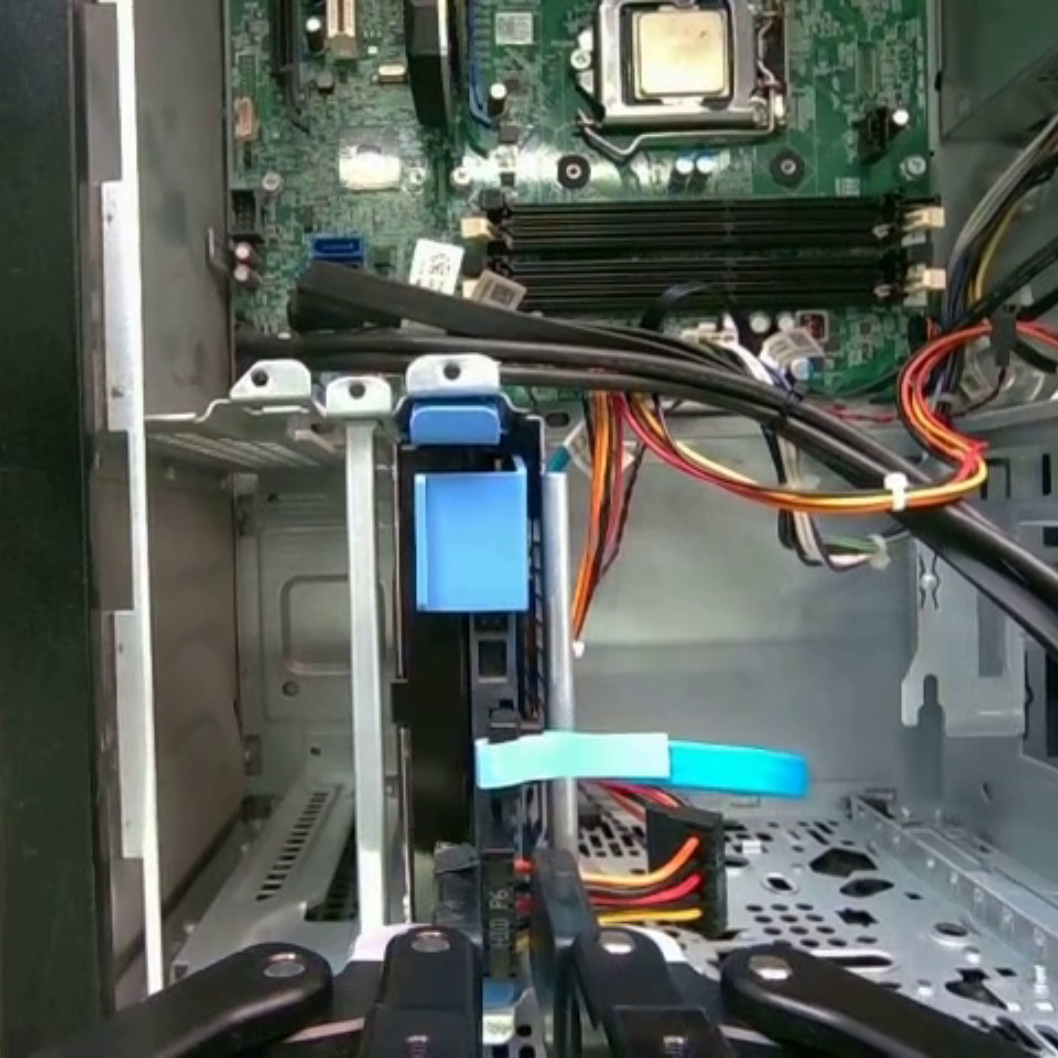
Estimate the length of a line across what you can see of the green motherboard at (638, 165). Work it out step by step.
Physical size ≈ 24.2 cm
Edges: (232, 165), (926, 165)
Size in the image = 926 − 232 = 694 px
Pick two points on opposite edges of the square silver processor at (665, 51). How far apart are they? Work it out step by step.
Physical size ≈ 3.3 cm
Edges: (632, 53), (727, 50)
Size in the image = √((727 − 632)² + (53 − 50)²) = 95 px
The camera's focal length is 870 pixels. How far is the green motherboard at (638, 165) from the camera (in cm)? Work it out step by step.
Depth = focal length × physical size ÷ size in the image = 870 × 24.2 ÷ 694 = 30.3 cm
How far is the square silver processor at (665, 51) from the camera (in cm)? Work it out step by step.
Depth = focal length × physical size ÷ size in the image = 870 × 3.3 ÷ 95 = 30.2 cm
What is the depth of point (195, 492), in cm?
26.8
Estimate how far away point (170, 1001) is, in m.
0.094
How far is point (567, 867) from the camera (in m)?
0.144
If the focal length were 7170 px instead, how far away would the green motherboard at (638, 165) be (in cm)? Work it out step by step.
Depth = focal length × physical size ÷ size in the image = 7170 × 24.2 ÷ 694 = 250.0 cm
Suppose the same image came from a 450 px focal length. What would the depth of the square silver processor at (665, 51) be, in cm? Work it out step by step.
Depth = focal length × physical size ÷ size in the image = 450 × 3.3 ÷ 95 = 15.6 cm
